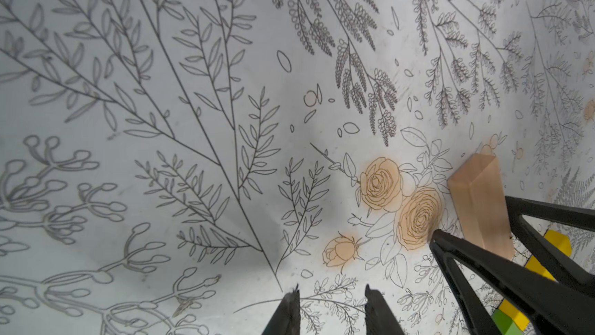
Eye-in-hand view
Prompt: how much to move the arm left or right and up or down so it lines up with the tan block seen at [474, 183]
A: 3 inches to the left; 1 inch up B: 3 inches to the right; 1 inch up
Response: B

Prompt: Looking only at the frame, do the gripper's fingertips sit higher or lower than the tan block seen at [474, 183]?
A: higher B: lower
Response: B

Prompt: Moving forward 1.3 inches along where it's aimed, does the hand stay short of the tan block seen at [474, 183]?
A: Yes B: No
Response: A

